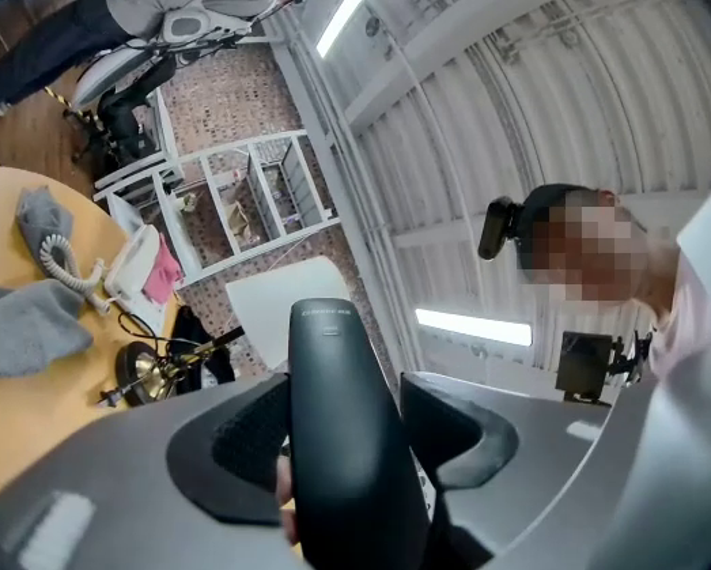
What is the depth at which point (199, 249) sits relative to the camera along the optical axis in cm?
175.2

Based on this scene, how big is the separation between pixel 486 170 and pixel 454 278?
117.2 cm

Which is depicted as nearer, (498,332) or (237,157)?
(498,332)

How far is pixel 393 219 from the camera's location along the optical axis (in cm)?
262.8

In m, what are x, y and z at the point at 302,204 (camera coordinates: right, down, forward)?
(-0.570, -0.878, 2.087)

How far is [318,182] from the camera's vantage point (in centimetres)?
240.0

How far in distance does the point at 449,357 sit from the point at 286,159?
125.52 inches

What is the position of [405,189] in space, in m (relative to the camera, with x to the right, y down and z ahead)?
(0.601, -1.110, 2.242)

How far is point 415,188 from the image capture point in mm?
2133

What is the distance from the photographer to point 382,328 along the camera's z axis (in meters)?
3.032

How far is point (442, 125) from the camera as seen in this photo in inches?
60.97

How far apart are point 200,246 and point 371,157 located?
7.583 ft

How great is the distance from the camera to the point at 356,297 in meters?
2.822

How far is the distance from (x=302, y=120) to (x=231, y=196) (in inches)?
55.93

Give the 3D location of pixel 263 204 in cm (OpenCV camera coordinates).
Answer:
(-95.4, -83.9, 191.2)

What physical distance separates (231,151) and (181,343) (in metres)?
2.381

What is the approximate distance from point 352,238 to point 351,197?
1.841 feet

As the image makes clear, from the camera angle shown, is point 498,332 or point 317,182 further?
point 317,182

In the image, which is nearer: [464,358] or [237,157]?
[237,157]

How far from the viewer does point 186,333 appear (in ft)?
1.451

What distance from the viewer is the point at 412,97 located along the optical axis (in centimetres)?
158.4
